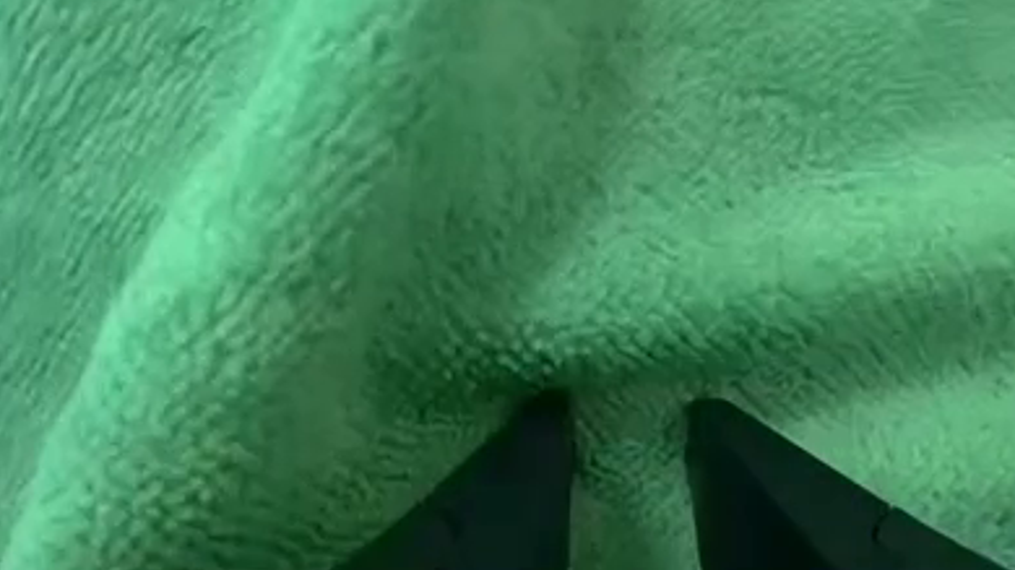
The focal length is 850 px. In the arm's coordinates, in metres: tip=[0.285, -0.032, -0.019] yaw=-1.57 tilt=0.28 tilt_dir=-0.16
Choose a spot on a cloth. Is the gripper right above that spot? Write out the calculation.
Cloth: pixel (506, 79)
Where the gripper would land: (644, 441)
Gap right in the image: about -0.017 m
Gap up in the image: about 0.044 m
Image right, in the arm's axes = (cos(yaw), sin(yaw)) = (cos(-1.57), sin(-1.57)) = (0.001, -1.000)
Image up, in the arm's axes = (-sin(yaw), cos(yaw)) = (1.000, 0.001)
Move = gap right * image right + gap up * image up = -0.017 * (0.001, -1.000) + 0.044 * (1.000, 0.001) = (0.044, 0.017) m
Goal = tip + move = (0.285, -0.032) + (0.044, 0.017) = (0.329, -0.015) m
Length of the move = sqrt(0.044^2 + 0.017^2) = 0.047 m
Lined up (within 0.02 m)? 0.047 >= 0.02, so no
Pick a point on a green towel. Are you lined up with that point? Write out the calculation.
Green towel: pixel (623, 381)
Where the gripper would land: (644, 441)
Gap right in the image: about -0.003 m
Gap up in the image: about 0.010 m
Image right, in the arm's axes = (cos(yaw), sin(yaw)) = (cos(-1.57), sin(-1.57)) = (0.001, -1.000)
Image up, in the arm's axes = (-sin(yaw), cos(yaw)) = (1.000, 0.001)
Move = gap right * image right + gap up * image up = -0.003 * (0.001, -1.000) + 0.010 * (1.000, 0.001) = (0.010, 0.003) m
Goal = tip + move = (0.285, -0.032) + (0.010, 0.003) = (0.295, -0.029) m
Length of the move = sqrt(0.010^2 + 0.003^2) = 0.010 m
Lined up (within 0.02 m)? 0.010 < 0.02, so yes
